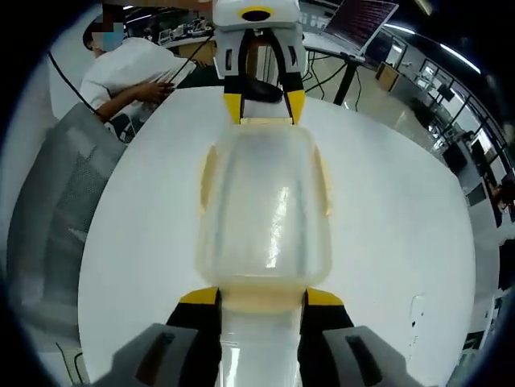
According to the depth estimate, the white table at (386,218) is 22.3 cm from the camera.
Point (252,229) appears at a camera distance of 17.6 cm.
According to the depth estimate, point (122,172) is 22.2 cm from the camera.
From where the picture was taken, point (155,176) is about 22.3 cm away.
